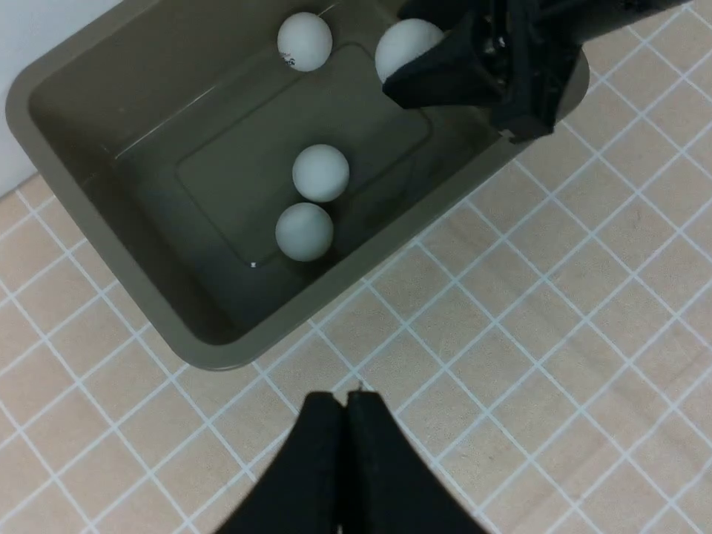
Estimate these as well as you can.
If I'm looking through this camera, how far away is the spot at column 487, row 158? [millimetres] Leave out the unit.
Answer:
394
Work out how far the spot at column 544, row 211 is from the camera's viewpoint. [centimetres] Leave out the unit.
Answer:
49.5
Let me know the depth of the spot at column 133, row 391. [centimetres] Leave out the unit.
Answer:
43.9
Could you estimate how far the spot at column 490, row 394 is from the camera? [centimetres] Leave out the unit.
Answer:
45.3
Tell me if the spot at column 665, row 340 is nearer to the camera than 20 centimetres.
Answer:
no
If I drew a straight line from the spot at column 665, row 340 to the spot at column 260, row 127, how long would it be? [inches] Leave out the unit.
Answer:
12.7
